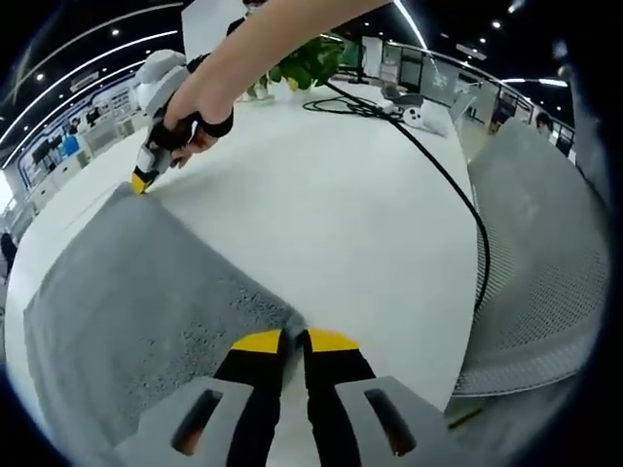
Is point [333, 297] at a shallower depth than point [365, 226]?

yes

How far into the scene is the grey towel @ [146, 302], counting from the camera in centimeters?

12.6

Say which is more distant from the camera: the white table @ [341, 214] or the green plant @ [311, 63].

green plant

What's the distance to point [153, 126] from the camera position in centimeters?

15.8

